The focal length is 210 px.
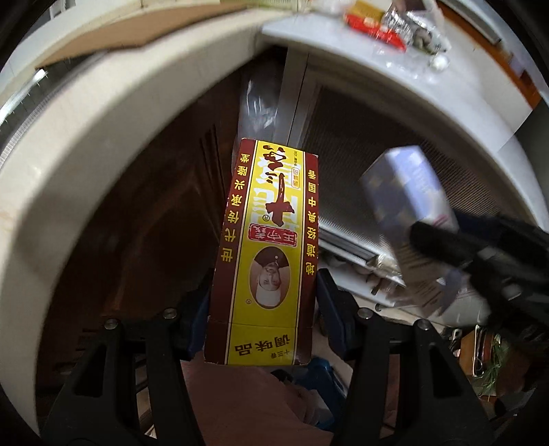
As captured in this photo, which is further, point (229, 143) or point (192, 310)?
point (229, 143)

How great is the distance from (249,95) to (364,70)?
0.118m

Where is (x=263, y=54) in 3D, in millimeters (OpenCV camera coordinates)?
(-6, -149, 156)

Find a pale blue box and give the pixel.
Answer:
(405, 191)

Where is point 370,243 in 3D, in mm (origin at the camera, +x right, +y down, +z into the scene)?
(183, 55, 352)

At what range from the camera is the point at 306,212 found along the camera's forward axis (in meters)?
0.122

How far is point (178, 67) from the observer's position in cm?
8.8

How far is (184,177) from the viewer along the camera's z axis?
0.187 meters

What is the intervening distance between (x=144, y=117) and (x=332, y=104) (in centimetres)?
16.3

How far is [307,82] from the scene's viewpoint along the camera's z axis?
0.164m

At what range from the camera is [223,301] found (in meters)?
0.091

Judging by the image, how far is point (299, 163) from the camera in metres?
0.136

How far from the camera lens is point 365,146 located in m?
0.202

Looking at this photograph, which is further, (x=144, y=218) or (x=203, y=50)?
(x=144, y=218)

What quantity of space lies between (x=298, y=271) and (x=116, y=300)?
0.587ft

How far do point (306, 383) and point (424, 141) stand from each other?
66.0 centimetres

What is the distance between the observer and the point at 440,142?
0.137 metres
